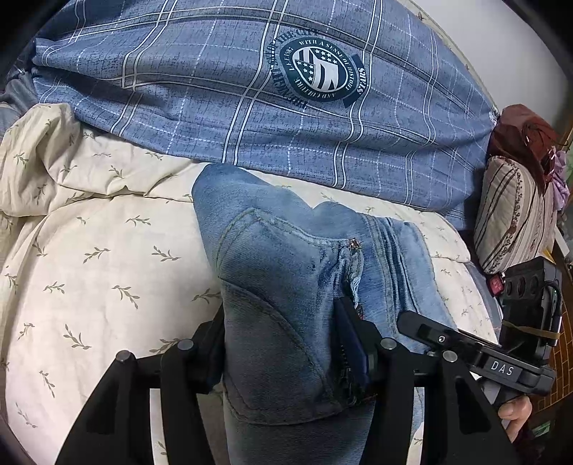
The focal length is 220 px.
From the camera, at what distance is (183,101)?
0.664 feet

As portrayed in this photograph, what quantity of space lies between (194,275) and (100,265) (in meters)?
0.08

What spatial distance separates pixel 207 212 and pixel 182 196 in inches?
3.74

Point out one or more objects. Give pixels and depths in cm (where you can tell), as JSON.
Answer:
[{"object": "cream quilt", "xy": [100, 257], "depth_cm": 13.3}, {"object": "striped cushion", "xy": [512, 214]}, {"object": "blue checked duvet", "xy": [222, 82], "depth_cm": 19.6}]

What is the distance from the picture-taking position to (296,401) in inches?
3.01

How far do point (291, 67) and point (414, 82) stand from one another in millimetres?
247

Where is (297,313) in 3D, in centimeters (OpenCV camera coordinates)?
(0.6, 3.2, 10.0)

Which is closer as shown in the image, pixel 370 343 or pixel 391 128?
pixel 370 343

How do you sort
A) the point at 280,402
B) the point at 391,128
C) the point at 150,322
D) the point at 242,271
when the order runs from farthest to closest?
the point at 391,128 > the point at 150,322 > the point at 242,271 > the point at 280,402

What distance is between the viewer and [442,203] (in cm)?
39.8

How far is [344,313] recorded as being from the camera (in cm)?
10.0

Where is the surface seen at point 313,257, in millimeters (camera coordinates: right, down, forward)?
(16, 7, 125)

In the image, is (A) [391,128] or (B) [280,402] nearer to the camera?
(B) [280,402]

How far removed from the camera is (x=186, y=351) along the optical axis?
0.228 ft

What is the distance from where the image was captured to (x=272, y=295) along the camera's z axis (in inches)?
3.92

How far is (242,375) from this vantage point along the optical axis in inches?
3.19

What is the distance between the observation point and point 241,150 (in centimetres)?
25.5

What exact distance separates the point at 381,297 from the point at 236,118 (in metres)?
0.25
